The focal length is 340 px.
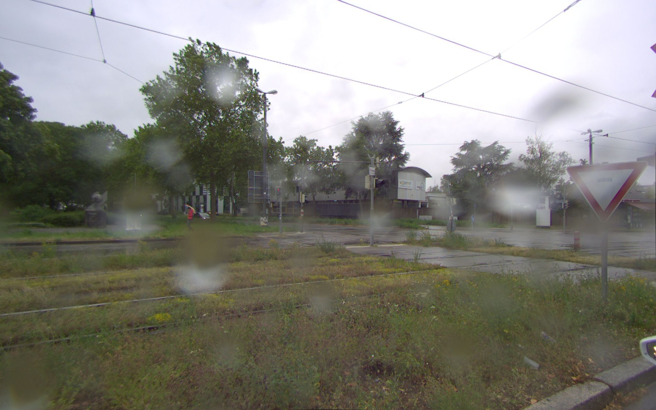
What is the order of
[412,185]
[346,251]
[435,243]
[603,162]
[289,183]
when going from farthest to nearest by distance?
[289,183]
[412,185]
[435,243]
[346,251]
[603,162]

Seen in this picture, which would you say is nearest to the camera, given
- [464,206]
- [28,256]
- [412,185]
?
[28,256]

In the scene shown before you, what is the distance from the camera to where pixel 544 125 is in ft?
15.3

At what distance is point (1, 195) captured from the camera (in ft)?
129

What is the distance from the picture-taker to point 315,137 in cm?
5745

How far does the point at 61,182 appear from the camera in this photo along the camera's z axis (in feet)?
146

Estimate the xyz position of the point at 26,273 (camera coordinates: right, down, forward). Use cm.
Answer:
(-663, 137, 733)

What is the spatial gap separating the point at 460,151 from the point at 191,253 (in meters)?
74.7

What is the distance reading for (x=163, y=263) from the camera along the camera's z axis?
8.94 metres

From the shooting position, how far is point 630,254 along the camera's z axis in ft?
37.5

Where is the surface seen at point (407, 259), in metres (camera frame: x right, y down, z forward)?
(2.11, 1.37, 9.24)

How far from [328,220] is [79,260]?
35.1 meters

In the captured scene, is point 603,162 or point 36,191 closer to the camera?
point 603,162

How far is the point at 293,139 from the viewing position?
57081mm

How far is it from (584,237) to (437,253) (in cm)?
652

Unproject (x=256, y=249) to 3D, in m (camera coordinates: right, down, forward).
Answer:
(-2.36, 1.29, 10.74)

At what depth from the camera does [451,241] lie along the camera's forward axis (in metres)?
14.4

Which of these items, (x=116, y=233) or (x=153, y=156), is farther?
(x=153, y=156)

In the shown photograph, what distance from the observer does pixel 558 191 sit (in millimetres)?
4670

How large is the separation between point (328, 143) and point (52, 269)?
55321mm

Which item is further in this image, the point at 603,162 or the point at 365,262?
the point at 365,262

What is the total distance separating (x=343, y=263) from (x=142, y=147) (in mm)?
36084

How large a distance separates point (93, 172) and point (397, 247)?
47665 millimetres
